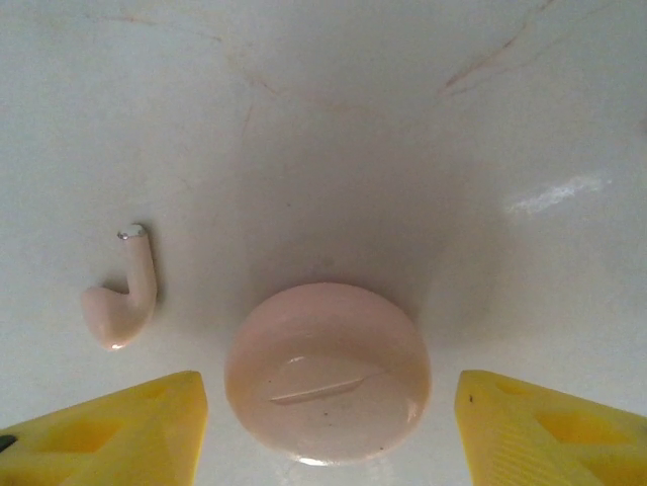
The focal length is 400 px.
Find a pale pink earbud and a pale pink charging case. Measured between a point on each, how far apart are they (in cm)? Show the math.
Pale pink earbud: at (115, 316), depth ≈ 9.7 cm
Pale pink charging case: at (327, 374), depth ≈ 8.7 cm
Gap across the image ≈ 5.3 cm
Depth gap = 9.7 − 8.7 = 1.0 cm
Distance = √(gap across the image² + depth gap²) = √(5.3² + 1.0²) = 5.4 cm
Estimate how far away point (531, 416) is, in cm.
6.6
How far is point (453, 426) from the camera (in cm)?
11.8
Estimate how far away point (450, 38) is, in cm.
7.3
